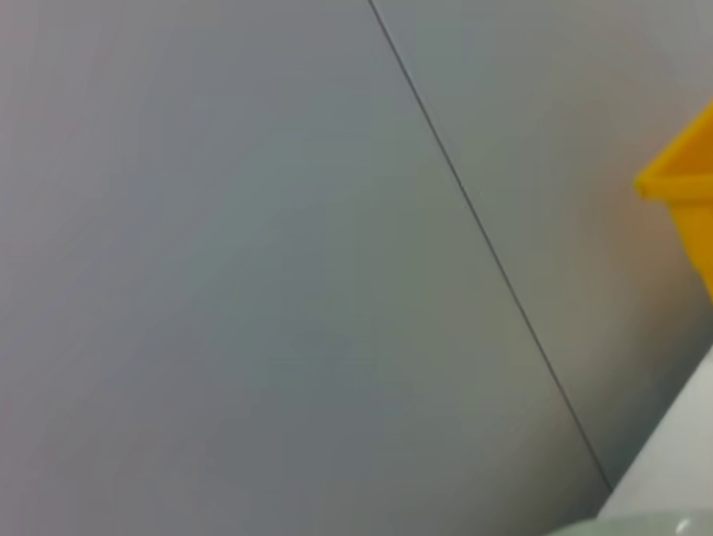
<question>Depth estimate for the surface at (69, 487), please. (Unit: cm) No need to be exact.</question>
<answer>28 cm</answer>
<question>Depth estimate for the surface at (674, 68), please. (Unit: cm) No need to be exact.</question>
<answer>50 cm</answer>
<question>Depth estimate for the surface at (258, 37), please. (Unit: cm) No need to be exact.</question>
<answer>33 cm</answer>
<question>Depth estimate for the surface at (575, 10), please. (Unit: cm) No need to be exact.</question>
<answer>45 cm</answer>
